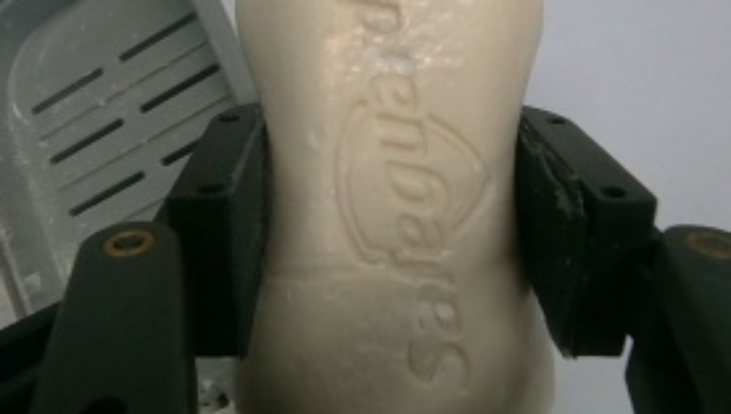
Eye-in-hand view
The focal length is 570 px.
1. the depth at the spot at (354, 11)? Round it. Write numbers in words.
Three inches.
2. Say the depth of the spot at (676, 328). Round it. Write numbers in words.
Three inches.
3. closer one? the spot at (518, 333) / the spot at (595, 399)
The spot at (518, 333).
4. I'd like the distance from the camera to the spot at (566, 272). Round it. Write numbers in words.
Three inches.
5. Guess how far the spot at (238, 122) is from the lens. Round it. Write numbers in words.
Four inches.
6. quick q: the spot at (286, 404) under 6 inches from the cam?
Yes.
